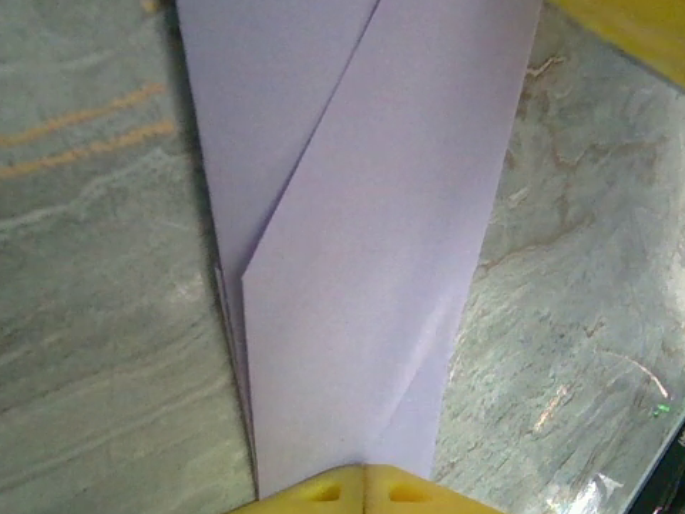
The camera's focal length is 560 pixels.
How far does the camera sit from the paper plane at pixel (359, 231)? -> The depth of the paper plane at pixel (359, 231) is 75 mm.
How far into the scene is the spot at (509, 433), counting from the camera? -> Relative to the camera, the spot at (509, 433) sits at a depth of 134 mm.
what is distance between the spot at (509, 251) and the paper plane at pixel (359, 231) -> Measured in 3D, the distance from the spot at (509, 251) to the paper plane at pixel (359, 231) is 45 mm.
